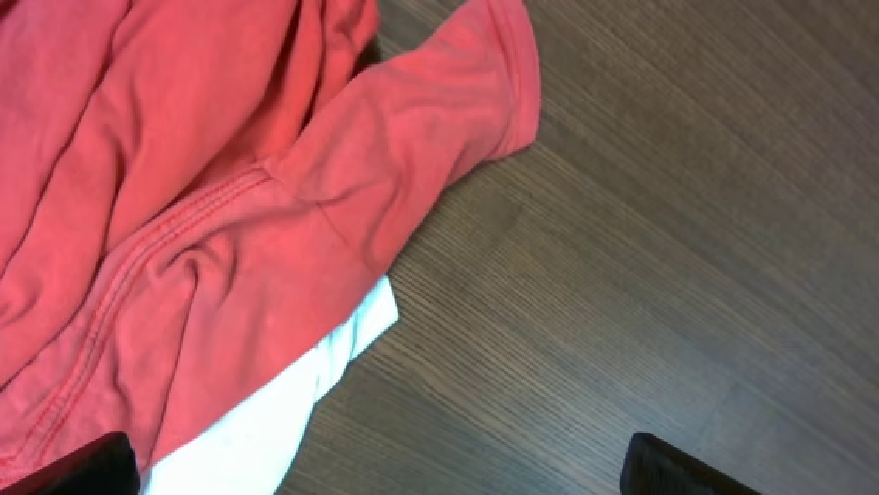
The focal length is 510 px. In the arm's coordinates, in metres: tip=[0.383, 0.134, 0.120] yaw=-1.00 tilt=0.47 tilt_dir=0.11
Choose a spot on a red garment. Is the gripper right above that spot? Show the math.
Red garment: pixel (53, 138)
Going straight down, the gripper lands at: (317, 348)
Offset right in the picture ≈ -0.093 m
Offset up in the picture ≈ 0.077 m
Picture right, in the arm's axes = (cos(yaw), sin(yaw)) = (cos(-1.00), sin(-1.00)) = (0.540, -0.841)
Picture up, in the arm's axes = (-sin(yaw), cos(yaw)) = (0.841, 0.540)
Move = offset right * picture right + offset up * picture up = -0.093 * (0.540, -0.841) + 0.077 * (0.841, 0.540) = (0.015, 0.120) m
Goal = tip + move = (0.383, 0.134) + (0.015, 0.120) = (0.398, 0.254) m
Length of the move = sqrt(0.015^2 + 0.120^2) = 0.121 m
Lined up (within 0.02 m)? 0.121 >= 0.02, so no
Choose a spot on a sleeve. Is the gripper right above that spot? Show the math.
Sleeve: pixel (433, 114)
Going straight down, the gripper lands at: (317, 348)
Offset right in the picture ≈ 0.045 m
Offset up in the picture ≈ 0.097 m
Picture right, in the arm's axes = (cos(yaw), sin(yaw)) = (cos(-1.00), sin(-1.00)) = (0.540, -0.841)
Picture up, in the arm's axes = (-sin(yaw), cos(yaw)) = (0.841, 0.540)
Move = offset right * picture right + offset up * picture up = 0.045 * (0.540, -0.841) + 0.097 * (0.841, 0.540) = (0.106, 0.015) m
Goal = tip + move = (0.383, 0.134) + (0.106, 0.015) = (0.489, 0.149) m
Length of the move = sqrt(0.106^2 + 0.015^2) = 0.107 m
Lined up (within 0.02 m)? 0.107 >= 0.02, so no
